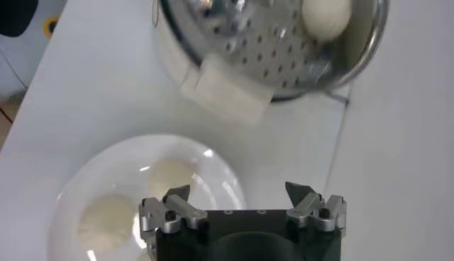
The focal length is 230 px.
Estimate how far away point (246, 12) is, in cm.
30.4
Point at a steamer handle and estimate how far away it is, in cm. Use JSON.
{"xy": [227, 92], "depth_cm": 24.0}
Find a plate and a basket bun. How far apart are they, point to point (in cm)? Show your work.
Plate: at (213, 171), depth ≈ 42.1 cm
Basket bun: at (326, 16), depth ≈ 31.2 cm
Difference across the image ≈ 27.5 cm
Depth difference = 42.1 − 31.2 = 10.9 cm
Distance = √(difference across the image² + depth difference²) = √(27.5² + 10.9²) = 29.6 cm
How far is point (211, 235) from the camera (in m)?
0.141
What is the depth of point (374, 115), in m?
0.541
